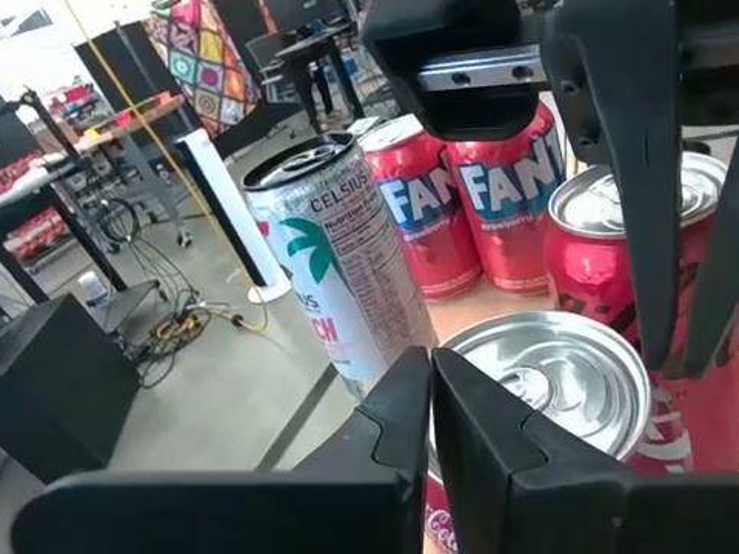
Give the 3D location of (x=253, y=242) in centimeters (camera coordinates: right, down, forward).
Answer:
(-60.1, -17.9, 261.1)

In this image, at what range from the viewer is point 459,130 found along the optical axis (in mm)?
172

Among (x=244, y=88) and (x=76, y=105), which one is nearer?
(x=76, y=105)

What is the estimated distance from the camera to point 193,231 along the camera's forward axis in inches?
163.97

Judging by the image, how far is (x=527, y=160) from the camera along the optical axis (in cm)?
27.5

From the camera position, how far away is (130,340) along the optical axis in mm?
2875

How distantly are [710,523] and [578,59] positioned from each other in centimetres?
11.0

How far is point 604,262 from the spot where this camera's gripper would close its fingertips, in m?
0.072

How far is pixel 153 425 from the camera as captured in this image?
7.189 ft

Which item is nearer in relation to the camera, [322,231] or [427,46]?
[427,46]

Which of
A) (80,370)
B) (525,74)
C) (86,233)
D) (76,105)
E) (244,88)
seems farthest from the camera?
(244,88)

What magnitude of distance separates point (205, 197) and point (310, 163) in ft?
7.959

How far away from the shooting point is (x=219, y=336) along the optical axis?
2615 mm

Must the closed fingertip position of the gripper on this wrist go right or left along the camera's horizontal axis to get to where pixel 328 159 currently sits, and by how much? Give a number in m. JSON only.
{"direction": "left", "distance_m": 0.030}

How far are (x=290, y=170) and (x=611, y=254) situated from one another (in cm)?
13.3

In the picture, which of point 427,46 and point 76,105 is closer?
point 427,46

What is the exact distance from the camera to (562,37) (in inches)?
4.48

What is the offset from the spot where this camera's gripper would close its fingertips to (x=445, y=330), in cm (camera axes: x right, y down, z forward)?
(3.7, 1.5, 21.8)

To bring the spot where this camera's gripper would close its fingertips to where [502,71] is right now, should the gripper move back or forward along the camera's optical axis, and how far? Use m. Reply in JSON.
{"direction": "forward", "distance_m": 0.037}

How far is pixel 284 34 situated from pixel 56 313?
2.789 meters

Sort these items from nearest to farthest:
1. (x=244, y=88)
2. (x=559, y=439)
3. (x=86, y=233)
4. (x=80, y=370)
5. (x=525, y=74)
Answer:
(x=559, y=439) → (x=525, y=74) → (x=80, y=370) → (x=86, y=233) → (x=244, y=88)

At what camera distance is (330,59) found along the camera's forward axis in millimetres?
4271

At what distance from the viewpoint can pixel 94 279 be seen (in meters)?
3.122

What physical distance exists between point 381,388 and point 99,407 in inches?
95.55

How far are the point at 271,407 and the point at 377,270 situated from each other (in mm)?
1868

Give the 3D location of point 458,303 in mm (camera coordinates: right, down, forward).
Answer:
(62, 19, 347)

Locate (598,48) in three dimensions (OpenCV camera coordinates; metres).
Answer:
(0.050, -0.050, 0.108)
